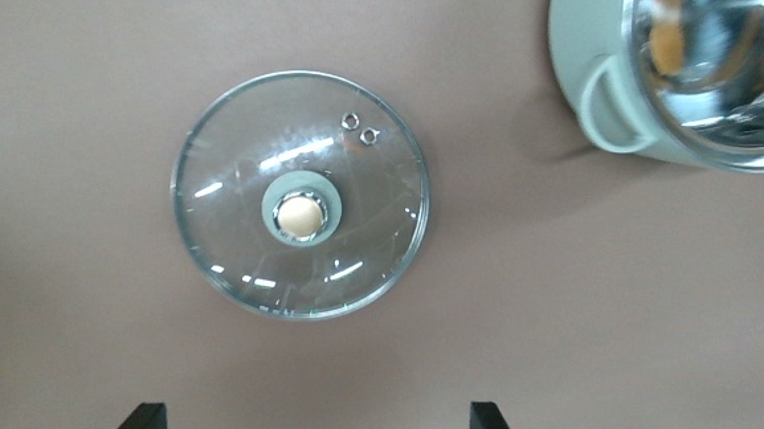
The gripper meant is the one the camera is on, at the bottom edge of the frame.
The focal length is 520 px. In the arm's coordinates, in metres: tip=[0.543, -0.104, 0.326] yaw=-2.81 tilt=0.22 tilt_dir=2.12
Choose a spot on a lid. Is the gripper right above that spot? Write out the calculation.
Lid: pixel (299, 180)
Where the gripper would land: (323, 187)
Offset right in the picture ≈ -0.021 m
Offset up in the picture ≈ 0.006 m
Picture right, in the arm's axes = (cos(yaw), sin(yaw)) = (cos(-2.81), sin(-2.81)) = (-0.946, -0.326)
Picture up, in the arm's axes = (-sin(yaw), cos(yaw)) = (0.326, -0.946)
Move = offset right * picture right + offset up * picture up = -0.021 * (-0.946, -0.326) + 0.006 * (0.326, -0.946) = (0.022, 0.001) m
Goal = tip + move = (0.543, -0.104) + (0.022, 0.001) = (0.565, -0.103) m
Distance to move = sqrt(0.022^2 + 0.001^2) = 0.022 m
Lined up (within 0.02 m)? 0.022 >= 0.02, so no
